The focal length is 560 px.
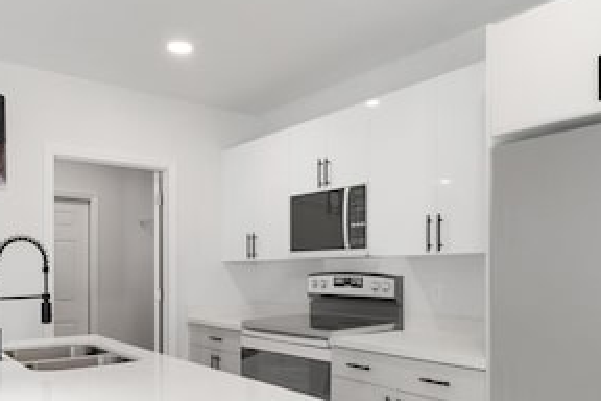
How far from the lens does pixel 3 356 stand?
225cm

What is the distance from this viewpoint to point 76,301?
5741mm

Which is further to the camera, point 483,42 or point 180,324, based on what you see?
point 180,324

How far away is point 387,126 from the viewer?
10.5 feet

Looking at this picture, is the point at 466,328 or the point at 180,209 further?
the point at 180,209

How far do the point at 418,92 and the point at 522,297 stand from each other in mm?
1313

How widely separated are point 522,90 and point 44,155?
9.65ft

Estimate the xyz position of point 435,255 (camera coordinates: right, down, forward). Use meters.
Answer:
(0.74, 0.32, 3.06)

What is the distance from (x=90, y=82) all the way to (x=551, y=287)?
3.29 metres

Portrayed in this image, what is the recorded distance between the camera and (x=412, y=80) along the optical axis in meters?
3.57

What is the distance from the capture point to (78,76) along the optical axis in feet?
13.0

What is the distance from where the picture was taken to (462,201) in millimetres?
2713

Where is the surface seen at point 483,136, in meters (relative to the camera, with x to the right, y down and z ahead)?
(0.84, -0.27, 2.65)

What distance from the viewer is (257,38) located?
3.35 m

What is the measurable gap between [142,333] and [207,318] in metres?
2.31

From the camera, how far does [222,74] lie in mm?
3911

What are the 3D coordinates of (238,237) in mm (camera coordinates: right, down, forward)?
(-476, 307, 4350)

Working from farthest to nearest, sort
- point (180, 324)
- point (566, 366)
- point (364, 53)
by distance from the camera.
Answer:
point (180, 324) → point (364, 53) → point (566, 366)

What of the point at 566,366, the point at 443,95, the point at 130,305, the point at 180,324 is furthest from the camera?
the point at 130,305

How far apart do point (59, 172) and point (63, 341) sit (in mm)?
3665

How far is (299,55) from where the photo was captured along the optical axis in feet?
11.8

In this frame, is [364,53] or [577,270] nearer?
[577,270]

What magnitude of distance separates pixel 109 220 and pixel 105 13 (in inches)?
135
